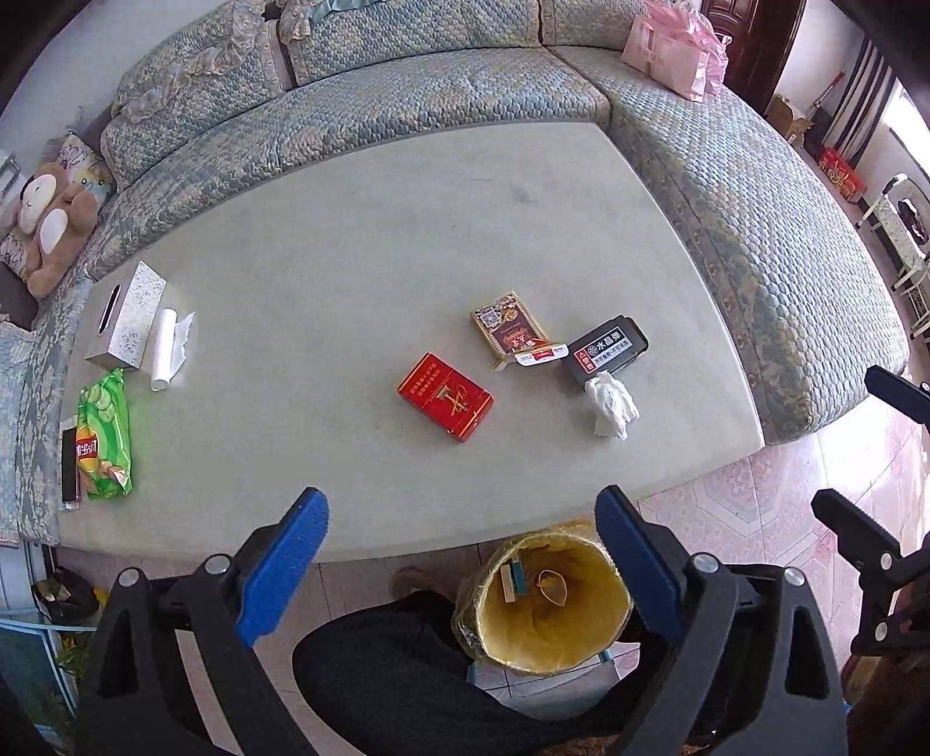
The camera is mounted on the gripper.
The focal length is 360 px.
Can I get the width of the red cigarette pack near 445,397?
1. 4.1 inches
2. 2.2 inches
2
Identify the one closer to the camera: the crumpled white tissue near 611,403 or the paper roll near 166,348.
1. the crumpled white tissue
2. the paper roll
1
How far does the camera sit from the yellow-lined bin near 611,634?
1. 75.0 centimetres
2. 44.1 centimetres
2
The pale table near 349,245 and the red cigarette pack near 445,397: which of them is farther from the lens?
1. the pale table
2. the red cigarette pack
1
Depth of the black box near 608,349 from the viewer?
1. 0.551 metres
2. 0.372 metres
2
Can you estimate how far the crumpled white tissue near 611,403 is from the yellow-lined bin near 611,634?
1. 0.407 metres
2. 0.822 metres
1
